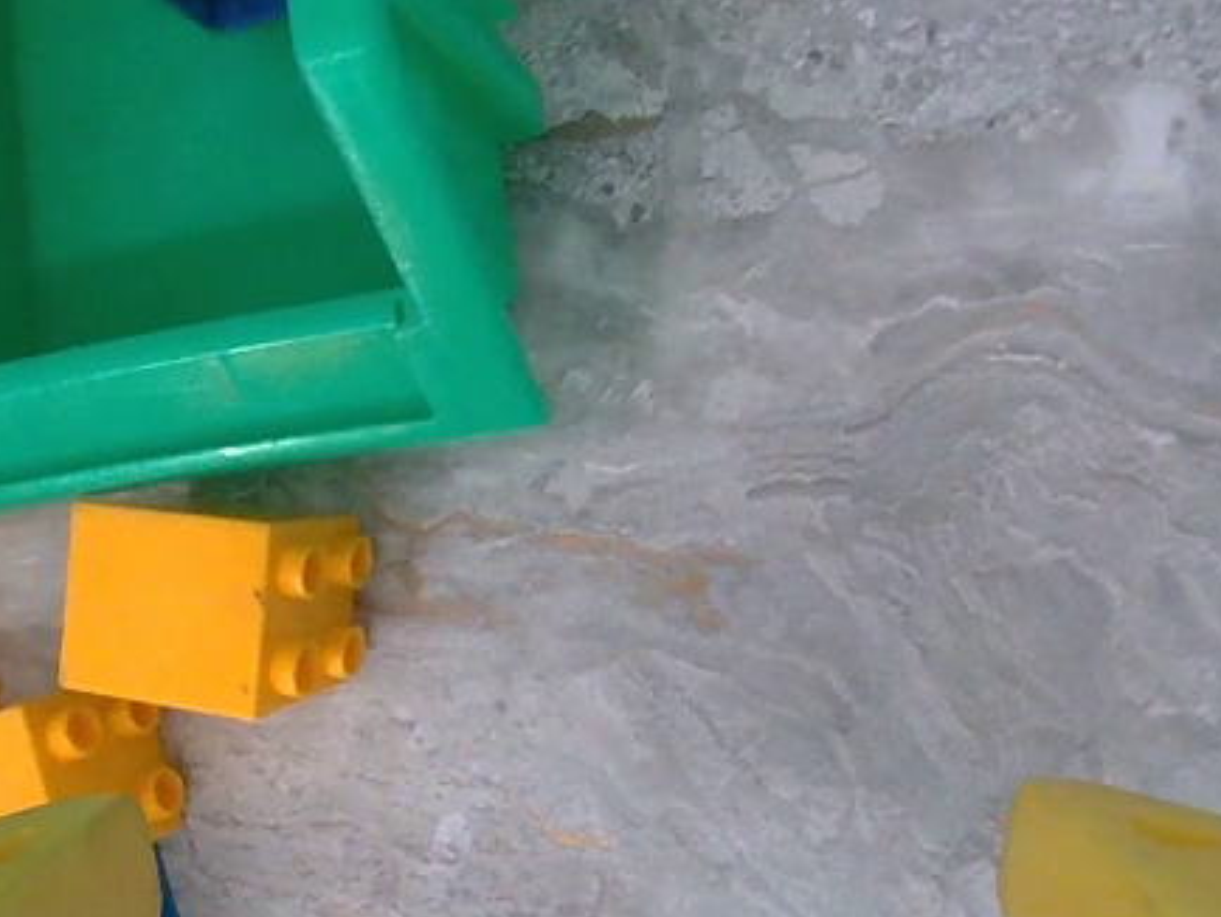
**Compared with the right side of the image, does the left side show less or more of the yellow lego at 212,608?**
more

**Would the green bin at 156,423 have to move leftward in the picture to reach its centre?**
no

